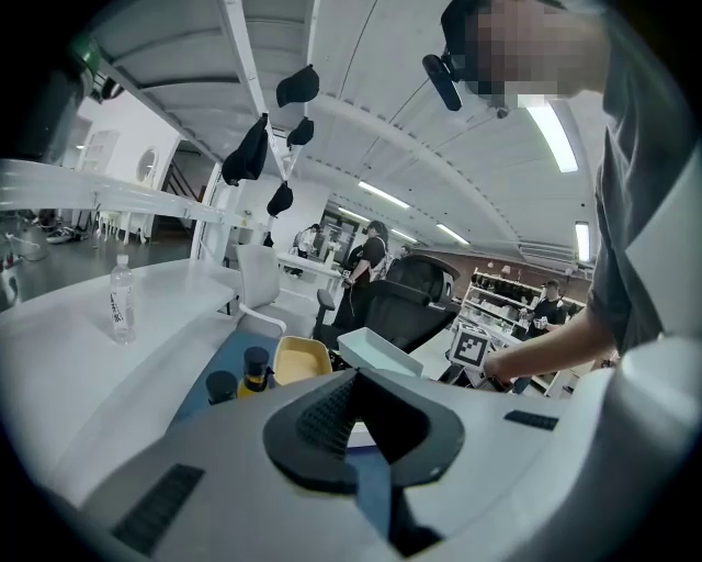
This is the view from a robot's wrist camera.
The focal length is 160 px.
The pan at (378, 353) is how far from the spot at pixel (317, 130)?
335.6 centimeters
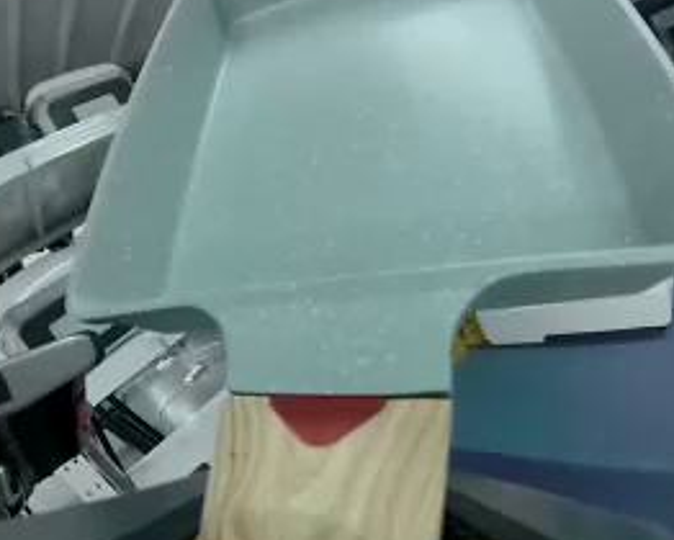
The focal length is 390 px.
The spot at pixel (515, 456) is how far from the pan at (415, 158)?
50.3 centimeters
